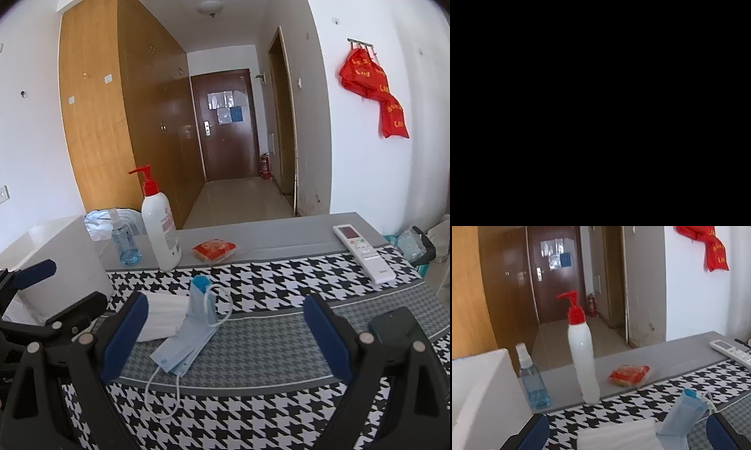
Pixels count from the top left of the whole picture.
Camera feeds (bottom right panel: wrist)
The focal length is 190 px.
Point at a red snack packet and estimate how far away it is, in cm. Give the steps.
Pixel: (628, 374)
Edges: (608, 376), (646, 375)
Apparent span = sqrt((646 - 608)^2 + (376 - 375)^2) = 38 px
True span ≈ 7.8 cm
Distance = focal length * true span / apparent span = 190 * 7.8 / 38 = 39.0 cm
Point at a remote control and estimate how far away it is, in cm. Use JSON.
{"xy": [739, 356], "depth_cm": 42.4}
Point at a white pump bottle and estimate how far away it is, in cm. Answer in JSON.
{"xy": [582, 357], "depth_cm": 29.7}
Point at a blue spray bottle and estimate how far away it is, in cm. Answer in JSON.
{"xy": [533, 382], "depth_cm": 31.4}
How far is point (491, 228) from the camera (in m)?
0.960
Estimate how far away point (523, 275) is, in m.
2.384
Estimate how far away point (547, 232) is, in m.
2.761
